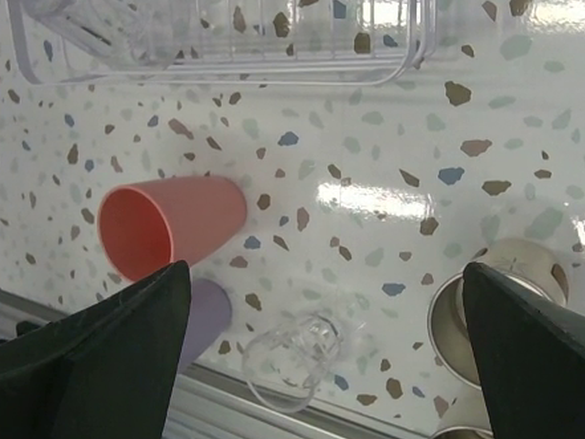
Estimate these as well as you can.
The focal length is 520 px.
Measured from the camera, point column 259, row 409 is 20.3 inches away.
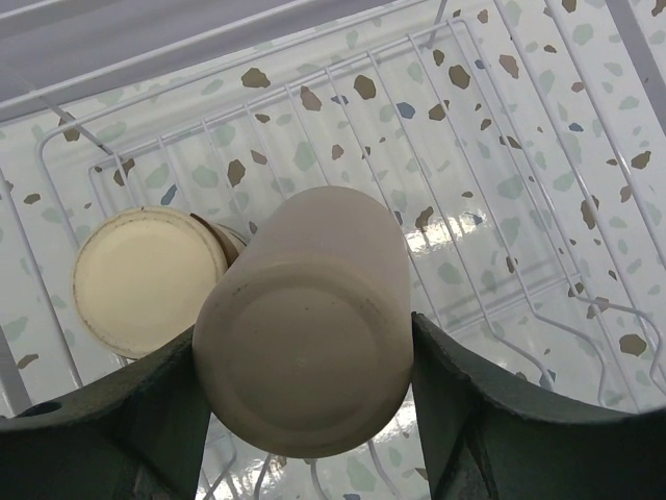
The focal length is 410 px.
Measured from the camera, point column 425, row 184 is 11.4 inches away.
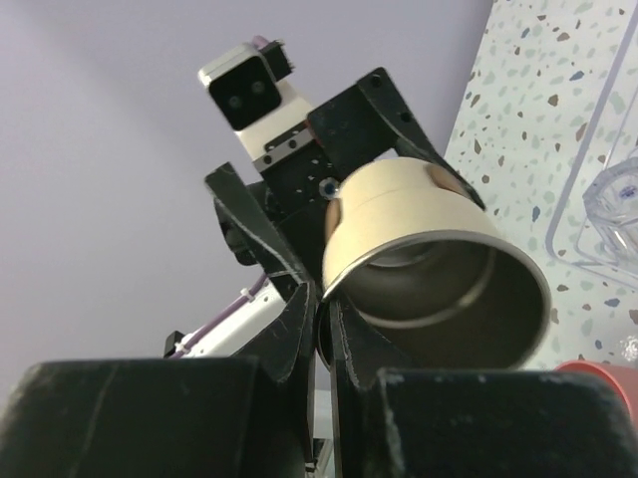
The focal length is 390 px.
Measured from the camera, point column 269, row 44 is 9.8 inches away.
